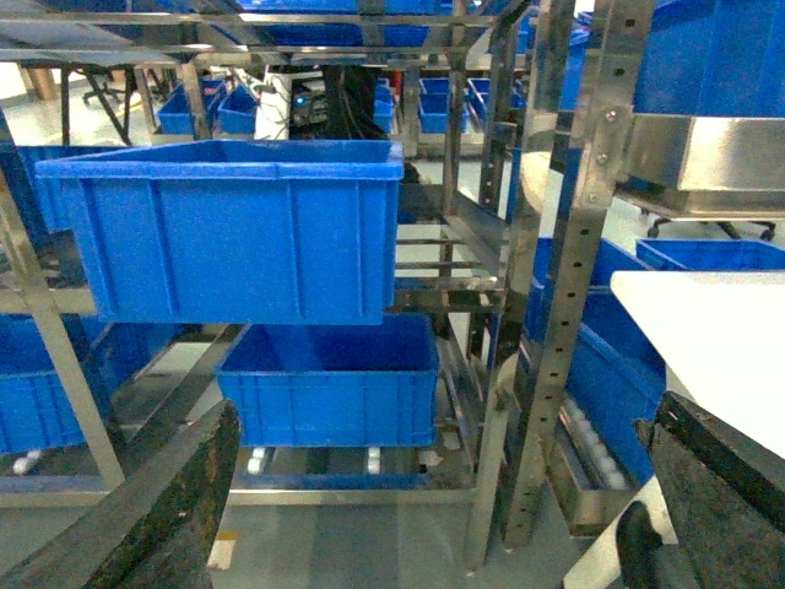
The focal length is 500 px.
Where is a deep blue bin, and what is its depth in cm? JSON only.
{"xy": [314, 385], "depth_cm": 92.6}
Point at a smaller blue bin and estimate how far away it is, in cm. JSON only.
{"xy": [653, 254], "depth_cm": 146.8}
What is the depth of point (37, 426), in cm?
93.3
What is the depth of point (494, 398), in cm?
79.0
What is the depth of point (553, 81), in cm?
55.9
